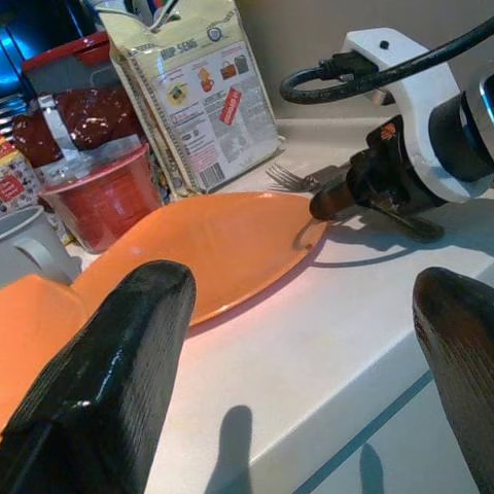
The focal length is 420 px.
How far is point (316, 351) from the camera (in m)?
0.217
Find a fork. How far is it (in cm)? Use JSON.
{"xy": [281, 175], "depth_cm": 47.0}
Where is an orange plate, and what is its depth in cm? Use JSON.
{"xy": [262, 237], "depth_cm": 34.6}
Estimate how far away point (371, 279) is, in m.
0.253
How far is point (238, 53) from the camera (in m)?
0.478
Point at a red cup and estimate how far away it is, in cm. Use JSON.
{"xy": [98, 206], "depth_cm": 42.0}
